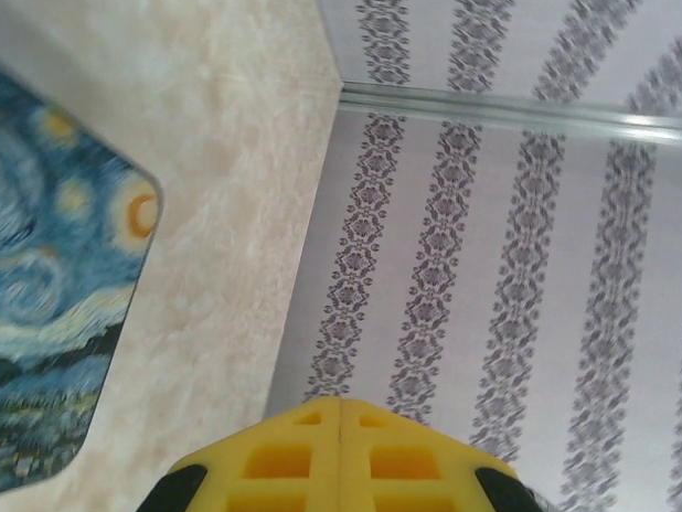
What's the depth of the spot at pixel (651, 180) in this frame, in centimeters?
About 68.1 centimeters from the camera.
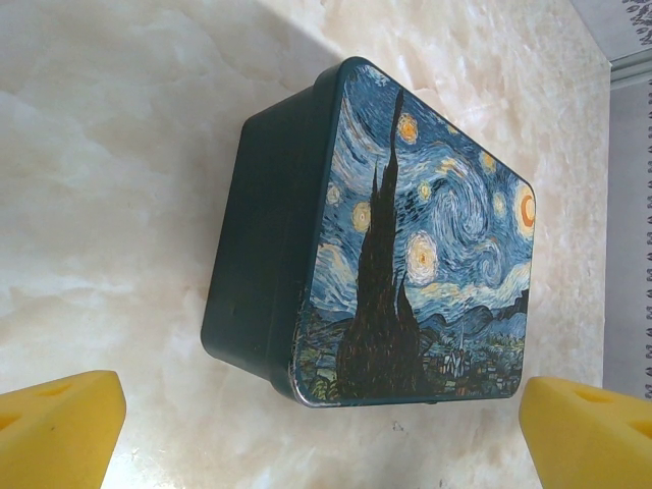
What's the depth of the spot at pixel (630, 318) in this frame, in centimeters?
About 63.2 centimeters from the camera.
